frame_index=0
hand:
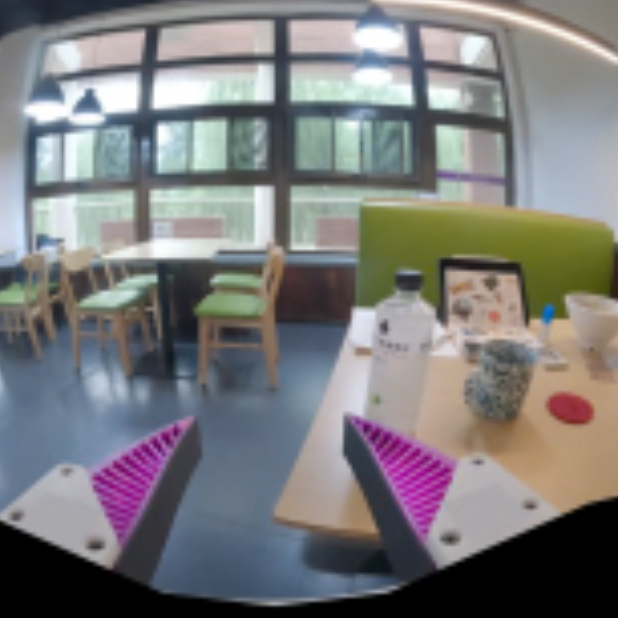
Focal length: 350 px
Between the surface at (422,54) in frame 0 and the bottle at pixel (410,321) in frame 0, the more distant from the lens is the surface at (422,54) in frame 0.
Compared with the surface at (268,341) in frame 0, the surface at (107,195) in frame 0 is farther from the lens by 81 cm.
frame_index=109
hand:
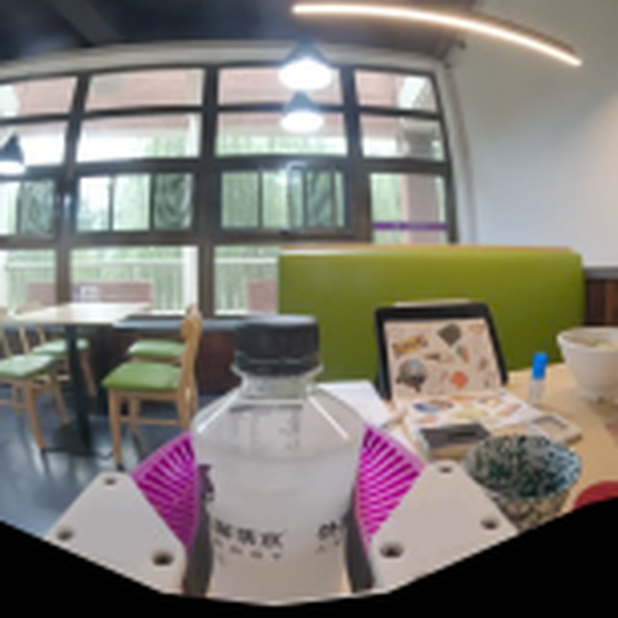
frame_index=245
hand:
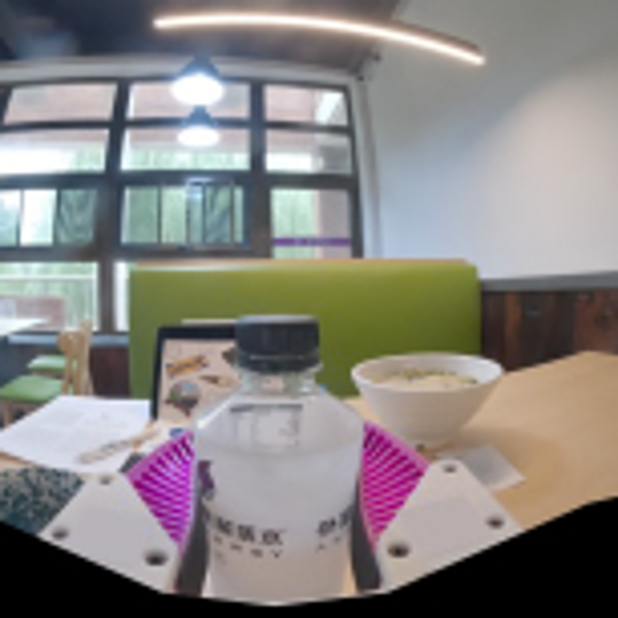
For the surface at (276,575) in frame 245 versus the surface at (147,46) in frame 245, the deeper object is the surface at (147,46) in frame 245.
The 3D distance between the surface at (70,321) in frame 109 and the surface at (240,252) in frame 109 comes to 158 cm.
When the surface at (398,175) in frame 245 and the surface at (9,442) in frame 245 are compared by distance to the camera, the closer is the surface at (9,442) in frame 245.
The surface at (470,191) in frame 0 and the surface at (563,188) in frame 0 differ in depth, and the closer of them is the surface at (563,188) in frame 0.
